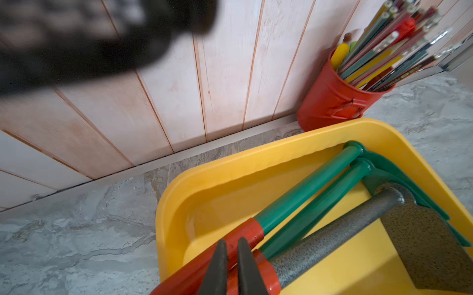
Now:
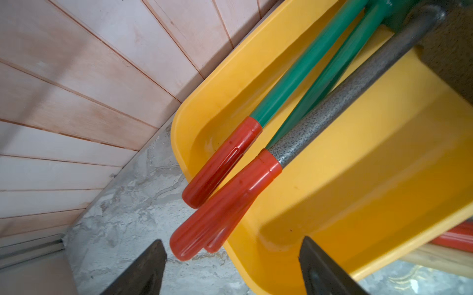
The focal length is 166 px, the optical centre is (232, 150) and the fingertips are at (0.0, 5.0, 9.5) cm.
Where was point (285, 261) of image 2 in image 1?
out of view
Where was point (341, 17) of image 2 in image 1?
[338, 162]
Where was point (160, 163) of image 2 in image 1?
[118, 211]
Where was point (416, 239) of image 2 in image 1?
out of view
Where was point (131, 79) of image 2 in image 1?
[141, 115]
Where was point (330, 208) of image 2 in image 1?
out of view
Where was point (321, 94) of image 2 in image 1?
[311, 222]
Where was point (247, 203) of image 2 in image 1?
out of view
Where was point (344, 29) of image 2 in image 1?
[338, 173]
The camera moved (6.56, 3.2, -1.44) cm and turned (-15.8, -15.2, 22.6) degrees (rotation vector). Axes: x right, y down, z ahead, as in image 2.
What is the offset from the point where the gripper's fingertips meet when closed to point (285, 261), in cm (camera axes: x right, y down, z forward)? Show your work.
Same point in image 1: out of view, so can't triangulate
Depth by eye ≈ 20.8 cm
Right of the camera ≈ 6.6 cm
Down from the camera ≈ 13.0 cm
From the fingertips = (right, down, depth) − fingertips = (6.6, 13.0, 20.8) − (0.0, 5.0, 9.5) = (6.6, 8.0, 11.3) cm
Between the fingers? no
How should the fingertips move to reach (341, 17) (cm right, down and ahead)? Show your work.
Same point in image 1: (338, 162)
Lens distortion: small
Without the rotation = (338, 162) rotated by (15.8, 15.2, -22.6) degrees = (409, 47)
Shift in x = 409 − 341 = 68 px
Pixels from centre = 409 − 232 = 177 px
Depth = (focal length × move right − pixels from centre × move ahead) / shift = (166 × 6.56 − 177 × (-1.44)) / 68 = (1088.96 − (-254.88)) / 68 = 1343.84 / 68 = 19.8 cm
Right of the camera ≈ 13.1 cm
Down from the camera ≈ -15.0 cm
From the fingertips = (right, down, depth) − fingertips = (13.1, -15.0, 19.8) − (0.0, 5.0, 9.5) = (13.1, -20.0, 10.3) cm
Between the fingers? no
